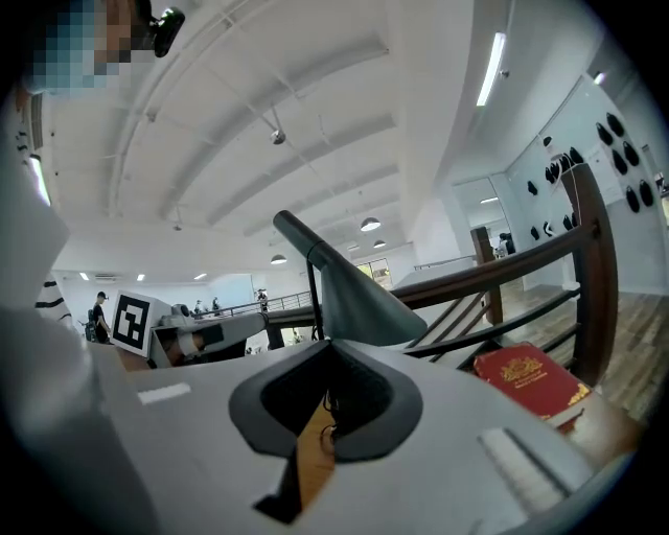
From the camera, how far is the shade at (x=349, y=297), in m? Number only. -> 0.222
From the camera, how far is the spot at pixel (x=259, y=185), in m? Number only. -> 3.382
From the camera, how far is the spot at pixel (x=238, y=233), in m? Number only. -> 5.308
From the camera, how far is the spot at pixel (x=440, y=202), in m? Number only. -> 2.605
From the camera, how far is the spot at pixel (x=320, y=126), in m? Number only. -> 2.251
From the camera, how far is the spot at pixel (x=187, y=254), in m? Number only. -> 4.026
